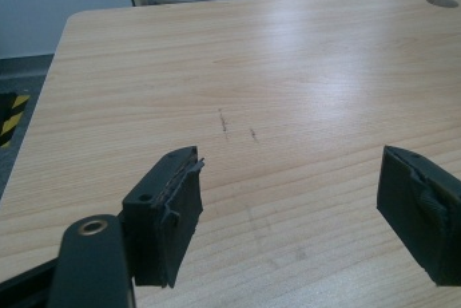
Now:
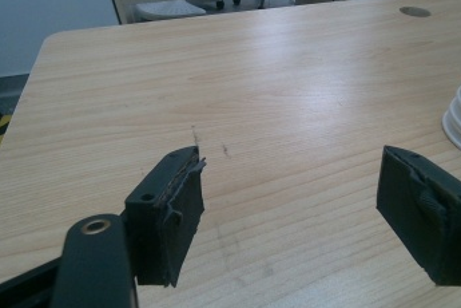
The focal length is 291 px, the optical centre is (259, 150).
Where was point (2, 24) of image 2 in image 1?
[17, 4]
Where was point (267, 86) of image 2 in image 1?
[293, 72]
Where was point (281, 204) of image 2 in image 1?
[311, 189]
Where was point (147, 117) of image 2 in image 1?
[173, 98]
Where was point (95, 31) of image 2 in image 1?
[117, 11]
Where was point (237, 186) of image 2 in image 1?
[266, 170]
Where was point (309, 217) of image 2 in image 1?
[340, 204]
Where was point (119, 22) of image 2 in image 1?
[133, 4]
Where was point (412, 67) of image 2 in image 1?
[440, 59]
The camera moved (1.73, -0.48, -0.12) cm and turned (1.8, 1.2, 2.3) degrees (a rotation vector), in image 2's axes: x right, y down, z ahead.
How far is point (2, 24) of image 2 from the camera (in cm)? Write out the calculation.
In image 1: (17, 4)
Lens distortion: small
With the camera's turn undone = (17, 4) rotated by (-1.8, -1.2, -2.3) degrees = (5, 23)
Disparity in x = 5 - 2 = 3 px, too small to triangulate
Depth: about 120.6 cm
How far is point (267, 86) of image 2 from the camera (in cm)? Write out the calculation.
In image 1: (293, 72)
Lens distortion: small
With the camera's turn undone = (293, 72) rotated by (-1.8, -1.2, -2.3) degrees = (284, 81)
Disparity in x = 284 - 267 = 17 px
Pixels from centre = 284 - 259 = 25 px
Depth = (focal length * move right - pixels from centre * move ahead) / disparity = (291 * 1.73 - 25 * (-0.12)) / 17 = (503.43 - (-3)) / 17 = 506.43 / 17 = 29.8 cm
